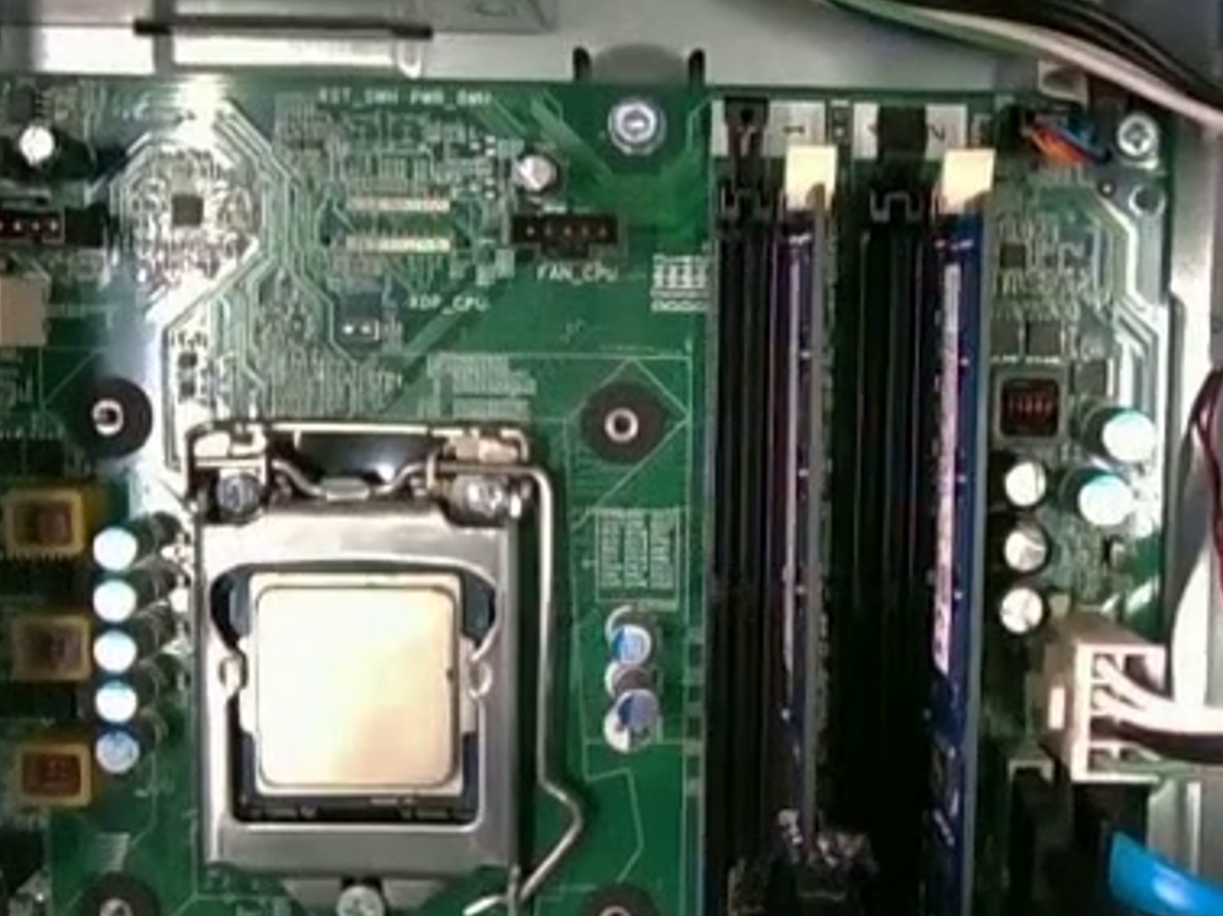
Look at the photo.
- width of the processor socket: 3.0 centimeters
